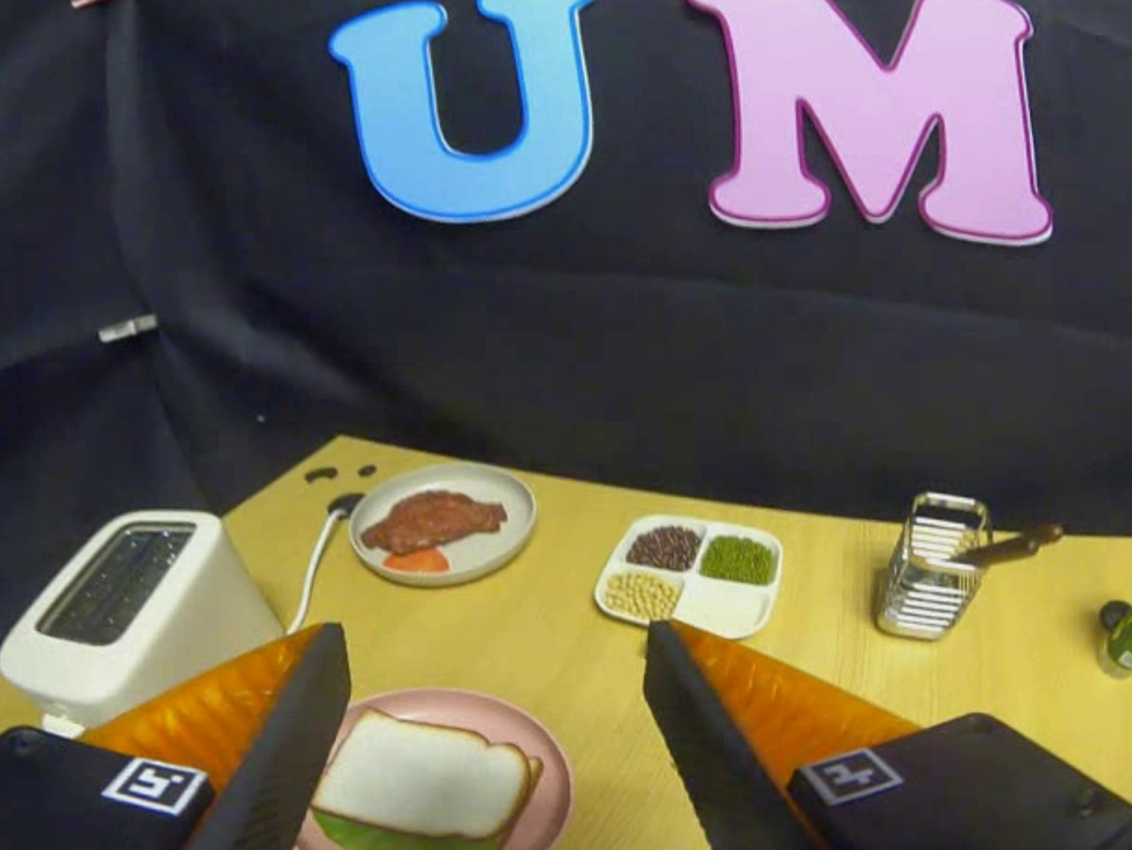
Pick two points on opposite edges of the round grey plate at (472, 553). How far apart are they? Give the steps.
True span ≈ 21.1 cm
Opposite edges: (350, 548), (536, 502)
Span in pixels = √((536 − 350)² + (548 − 502)²) = 192 px
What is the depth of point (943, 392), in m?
0.49
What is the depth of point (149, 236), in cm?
90.4
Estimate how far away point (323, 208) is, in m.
0.75
